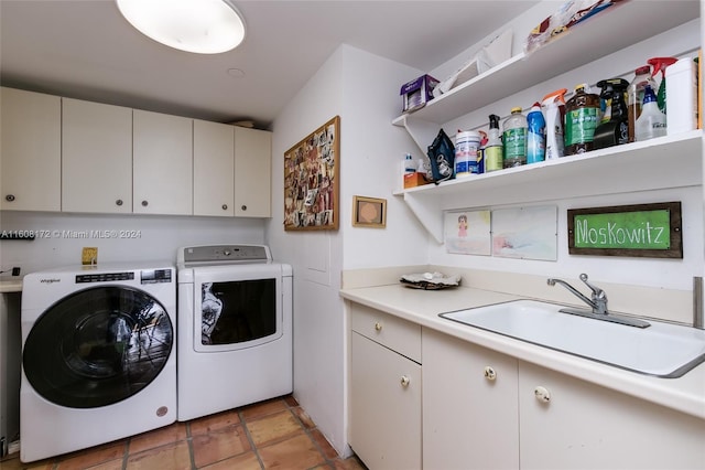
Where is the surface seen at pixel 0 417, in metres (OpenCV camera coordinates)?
(-1.90, 0.98, 1.65)

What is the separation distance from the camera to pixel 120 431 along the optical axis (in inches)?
69.3

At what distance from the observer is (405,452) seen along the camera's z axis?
1262mm

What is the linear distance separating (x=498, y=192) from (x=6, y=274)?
10.5 feet

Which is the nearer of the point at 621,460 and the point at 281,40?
the point at 621,460

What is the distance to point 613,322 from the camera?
1039 millimetres

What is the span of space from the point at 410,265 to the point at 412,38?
1244 millimetres

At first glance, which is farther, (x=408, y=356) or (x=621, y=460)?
(x=408, y=356)

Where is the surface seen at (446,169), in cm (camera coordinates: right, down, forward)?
(47, -33, 153)

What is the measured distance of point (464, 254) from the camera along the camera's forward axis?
5.74 feet

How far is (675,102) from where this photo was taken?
32.4 inches

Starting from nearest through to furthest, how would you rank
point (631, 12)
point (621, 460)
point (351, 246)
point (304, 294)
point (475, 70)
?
point (621, 460), point (631, 12), point (475, 70), point (351, 246), point (304, 294)

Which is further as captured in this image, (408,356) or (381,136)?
(381,136)

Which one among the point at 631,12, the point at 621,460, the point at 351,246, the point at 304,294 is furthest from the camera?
the point at 304,294

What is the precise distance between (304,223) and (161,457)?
151cm

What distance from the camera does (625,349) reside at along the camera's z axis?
1006 millimetres

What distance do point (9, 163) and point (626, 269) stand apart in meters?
3.29

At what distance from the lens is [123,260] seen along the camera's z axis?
241 centimetres

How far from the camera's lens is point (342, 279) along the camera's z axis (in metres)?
1.65

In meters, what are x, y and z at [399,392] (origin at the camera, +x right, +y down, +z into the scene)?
(0.20, 0.67, 1.30)

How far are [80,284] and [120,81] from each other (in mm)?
1323

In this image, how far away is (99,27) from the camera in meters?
1.50

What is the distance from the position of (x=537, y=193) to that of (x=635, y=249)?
42 cm
